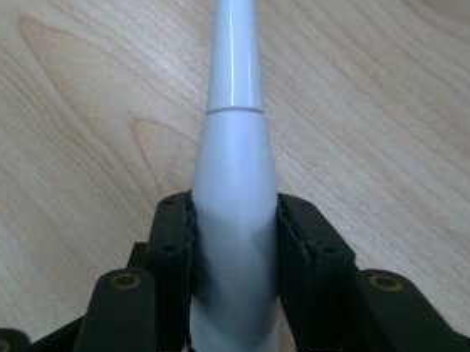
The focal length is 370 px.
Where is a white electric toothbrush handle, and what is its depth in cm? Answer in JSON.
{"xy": [235, 250], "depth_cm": 8.7}
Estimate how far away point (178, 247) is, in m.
0.074
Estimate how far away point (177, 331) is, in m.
0.077
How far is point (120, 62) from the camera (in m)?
0.126
